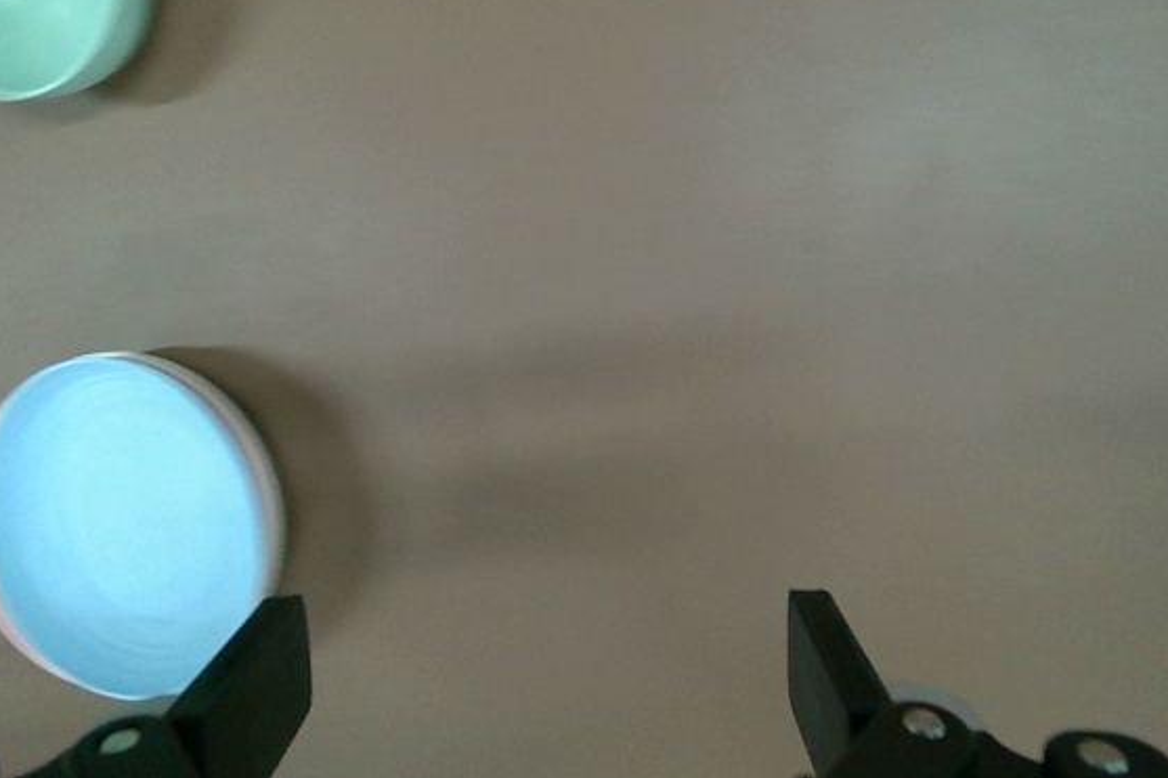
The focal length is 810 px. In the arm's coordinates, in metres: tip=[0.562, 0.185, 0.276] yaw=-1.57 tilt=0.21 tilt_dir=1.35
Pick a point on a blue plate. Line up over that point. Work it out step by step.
Blue plate: at (122, 521)
Where the gripper would land: (682, 386)
Error right in the image ≈ -0.326 m
Error up in the image ≈ -0.083 m
Image right, in the arm's axes = (cos(yaw), sin(yaw)) = (cos(-1.57), sin(-1.57)) = (0.001, -1.000)
Image up, in the arm's axes = (-sin(yaw), cos(yaw)) = (1.000, 0.001)
Move = error right × image right + error up × image up = -0.326 × (0.001, -1.000) + (-0.083) × (1.000, 0.001) = (-0.083, 0.326) m
New position = tip + move = (0.562, 0.185) + (-0.083, 0.326) = (0.479, 0.511) m
Distance to move = √((-0.083)² + 0.326²) = 0.336 m
Lined up to begin with (within 0.02 m)? 0.336 ≥ 0.02, so no
